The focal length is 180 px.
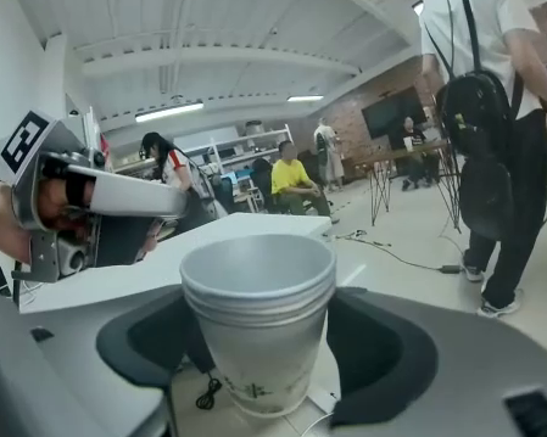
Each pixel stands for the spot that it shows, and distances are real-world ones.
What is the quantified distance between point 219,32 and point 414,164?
363.3cm

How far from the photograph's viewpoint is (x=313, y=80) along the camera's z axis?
3839mm

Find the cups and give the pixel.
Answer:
(261, 308)

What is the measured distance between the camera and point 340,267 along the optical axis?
59.27 inches

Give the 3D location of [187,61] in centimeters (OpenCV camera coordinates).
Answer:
(-115.0, -210.0, 177.6)

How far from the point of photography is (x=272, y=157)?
441.9 centimetres

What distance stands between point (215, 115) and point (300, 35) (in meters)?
2.532

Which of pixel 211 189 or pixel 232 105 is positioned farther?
pixel 232 105

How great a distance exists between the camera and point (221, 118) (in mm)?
3842

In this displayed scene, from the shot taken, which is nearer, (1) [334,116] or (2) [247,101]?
(2) [247,101]

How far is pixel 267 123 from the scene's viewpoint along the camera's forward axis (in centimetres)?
439.4

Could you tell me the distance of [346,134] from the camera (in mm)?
4613

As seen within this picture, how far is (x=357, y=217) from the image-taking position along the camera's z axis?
96.08 inches

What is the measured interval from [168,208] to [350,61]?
5.063m

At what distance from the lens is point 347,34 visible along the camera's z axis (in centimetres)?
218.9

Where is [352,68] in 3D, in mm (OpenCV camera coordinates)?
(2039, -3618, 3476)

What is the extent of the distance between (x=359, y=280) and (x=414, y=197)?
1.933 m

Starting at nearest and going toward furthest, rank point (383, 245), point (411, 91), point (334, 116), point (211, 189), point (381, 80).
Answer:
1. point (383, 245)
2. point (211, 189)
3. point (411, 91)
4. point (381, 80)
5. point (334, 116)
